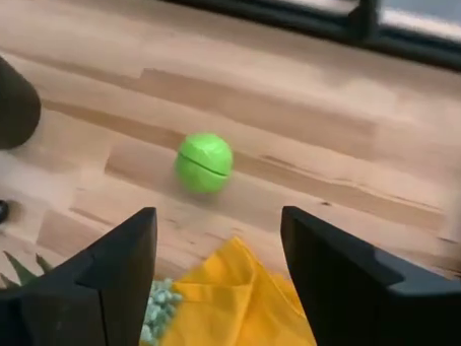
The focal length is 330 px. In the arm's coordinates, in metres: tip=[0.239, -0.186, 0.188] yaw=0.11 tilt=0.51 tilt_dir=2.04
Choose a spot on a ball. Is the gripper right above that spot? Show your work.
Ball: at (204, 154)
Going straight down, the gripper lands at: (245, 208)
Offset right in the image ≈ -0.031 m
Offset up in the image ≈ 0.046 m
Image right, in the arm's axes = (cos(yaw), sin(yaw)) = (cos(0.11), sin(0.11)) = (0.994, 0.110)
Image up, in the arm's axes = (-sin(yaw), cos(yaw)) = (-0.110, 0.994)
Move = offset right · image right + offset up · image up = -0.031 · (0.994, 0.110) + 0.046 · (-0.110, 0.994) = (-0.036, 0.042) m
New position = tip + move = (0.239, -0.186) + (-0.036, 0.042) = (0.203, -0.144) m
Distance to move = √((-0.036)² + 0.042²) = 0.055 m
Lined up (within 0.02 m)? 0.055 ≥ 0.02, so no
